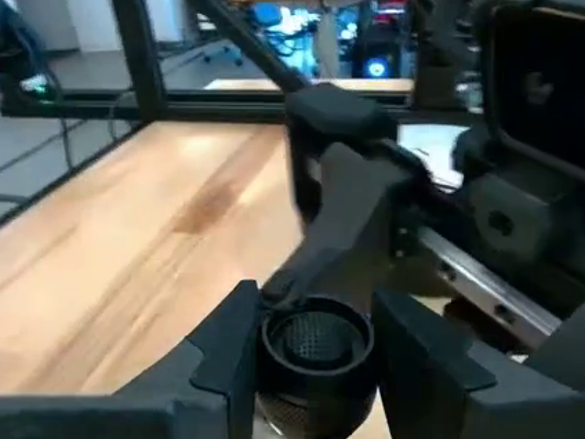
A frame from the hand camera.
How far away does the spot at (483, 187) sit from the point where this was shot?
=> 123 mm
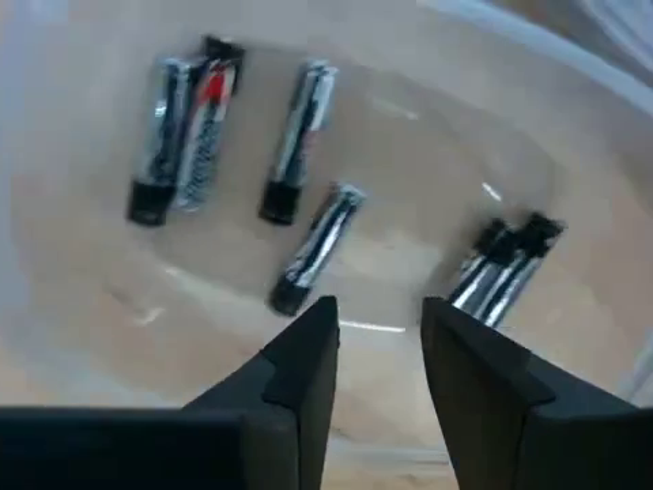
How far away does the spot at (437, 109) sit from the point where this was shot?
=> 118 mm
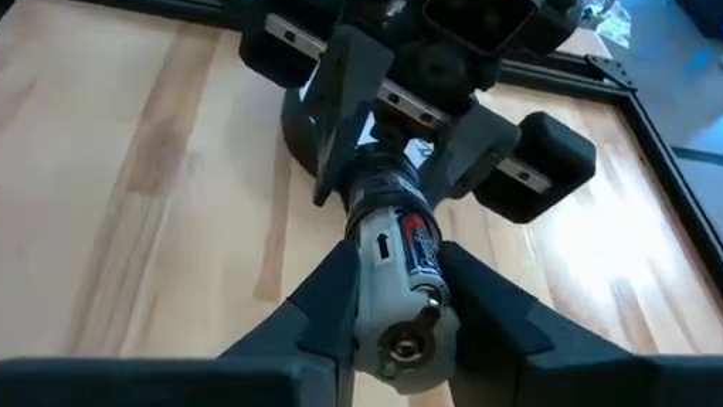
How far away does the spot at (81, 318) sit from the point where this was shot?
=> 301 mm
